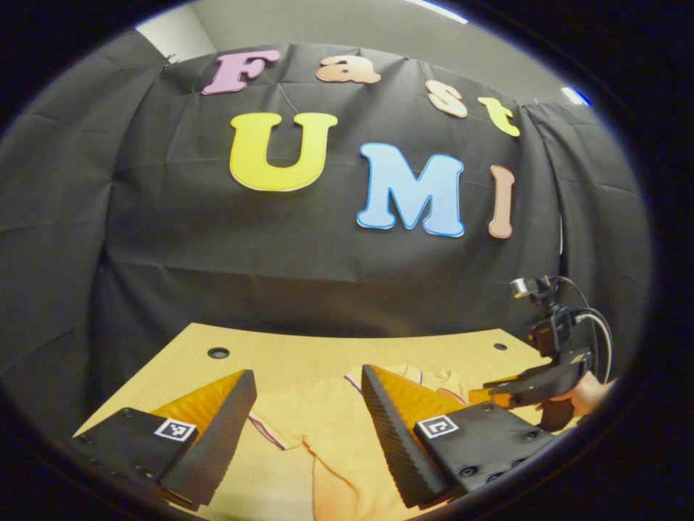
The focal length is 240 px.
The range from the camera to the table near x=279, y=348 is 23in.
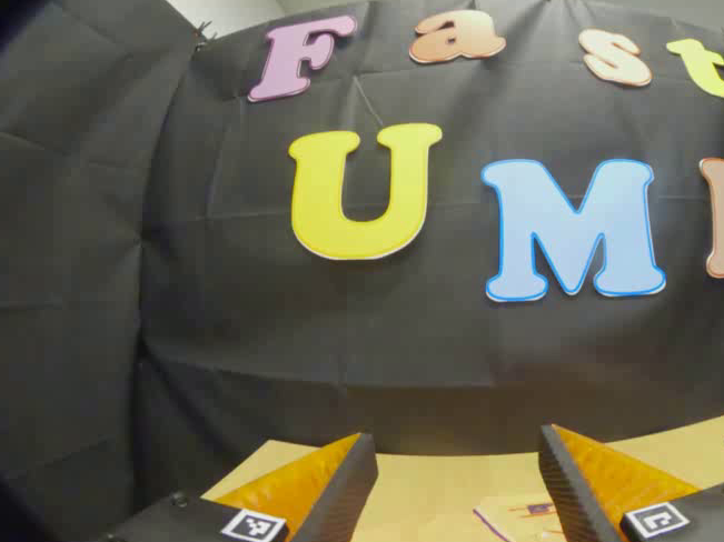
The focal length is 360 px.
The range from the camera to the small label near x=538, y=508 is 15in.
